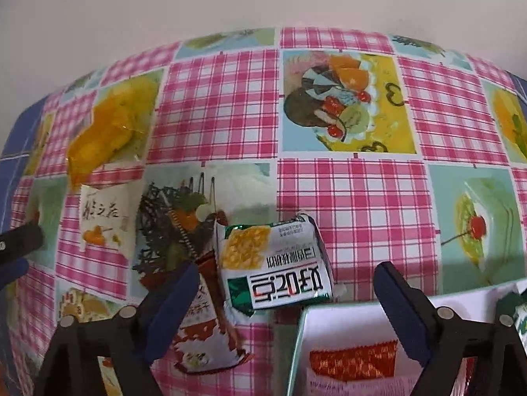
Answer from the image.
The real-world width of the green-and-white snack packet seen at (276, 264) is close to 6.5 cm.
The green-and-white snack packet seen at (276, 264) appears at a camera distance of 13.8 cm.
